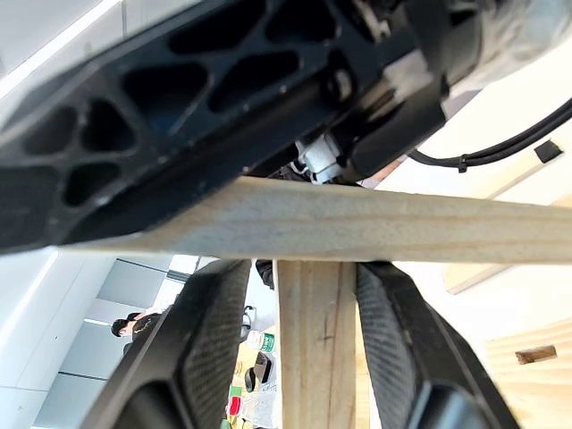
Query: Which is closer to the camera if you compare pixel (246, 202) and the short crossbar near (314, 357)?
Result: pixel (246, 202)
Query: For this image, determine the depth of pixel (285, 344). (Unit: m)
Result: 0.10 meters
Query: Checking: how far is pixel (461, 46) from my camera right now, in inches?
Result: 3 inches
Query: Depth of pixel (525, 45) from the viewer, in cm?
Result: 11 centimeters
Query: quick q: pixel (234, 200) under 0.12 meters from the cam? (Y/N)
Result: Y
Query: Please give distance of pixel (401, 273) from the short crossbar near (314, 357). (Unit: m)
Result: 0.05 meters
